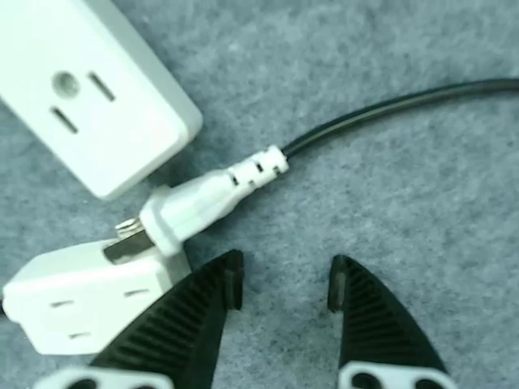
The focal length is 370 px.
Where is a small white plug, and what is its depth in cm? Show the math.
Location: (175, 214)
Edges: (115, 260), (256, 153)
Span in pixels = sqrt((256 - 115)^2 + (260 - 153)^2) = 177 px
Physical span: about 4.5 cm
Depth = focal length * physical span / span in pixels = 370 * 4.5 / 177 = 9.4 cm
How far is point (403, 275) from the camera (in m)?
0.121
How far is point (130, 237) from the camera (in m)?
0.092
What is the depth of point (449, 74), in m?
0.095
